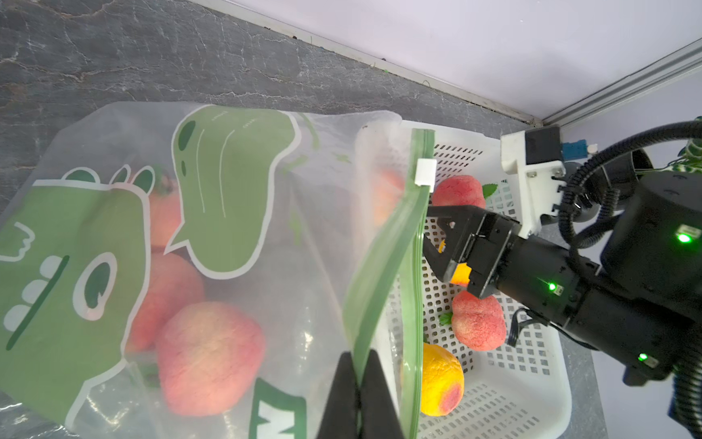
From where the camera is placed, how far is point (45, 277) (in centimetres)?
18.7

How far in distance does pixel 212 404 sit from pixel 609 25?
698 millimetres

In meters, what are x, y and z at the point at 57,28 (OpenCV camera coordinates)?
(-0.293, -0.179, 0.267)

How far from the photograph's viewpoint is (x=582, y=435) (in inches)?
19.77

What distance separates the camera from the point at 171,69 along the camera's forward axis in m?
0.307

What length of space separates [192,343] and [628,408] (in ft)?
2.507

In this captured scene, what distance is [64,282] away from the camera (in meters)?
0.185

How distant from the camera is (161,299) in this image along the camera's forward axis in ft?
0.587

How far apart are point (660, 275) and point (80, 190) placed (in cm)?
40.0

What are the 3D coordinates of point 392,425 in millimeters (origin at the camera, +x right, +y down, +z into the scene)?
(10, 45, 65)

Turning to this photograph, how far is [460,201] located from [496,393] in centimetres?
24.5

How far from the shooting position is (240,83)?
34.0 cm

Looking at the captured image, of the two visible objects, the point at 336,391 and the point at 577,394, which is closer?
the point at 336,391

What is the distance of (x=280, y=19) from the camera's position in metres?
0.396

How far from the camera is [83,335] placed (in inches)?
6.91

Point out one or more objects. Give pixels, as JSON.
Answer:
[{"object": "printed bag", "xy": [228, 175]}]

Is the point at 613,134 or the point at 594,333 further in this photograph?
the point at 613,134

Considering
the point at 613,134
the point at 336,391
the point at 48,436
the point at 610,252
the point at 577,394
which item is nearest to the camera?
the point at 336,391
